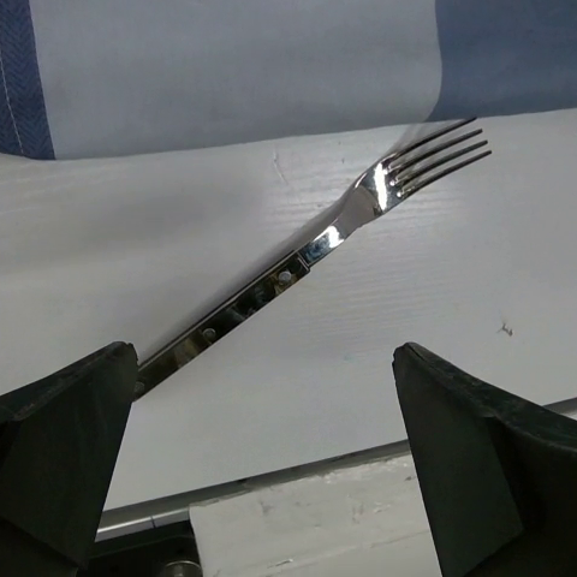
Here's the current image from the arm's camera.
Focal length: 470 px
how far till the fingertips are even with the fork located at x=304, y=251 7.7 centimeters
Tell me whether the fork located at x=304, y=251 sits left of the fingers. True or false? false
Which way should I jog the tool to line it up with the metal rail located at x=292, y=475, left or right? right
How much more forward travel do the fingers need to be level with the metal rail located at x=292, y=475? 1.7 centimeters
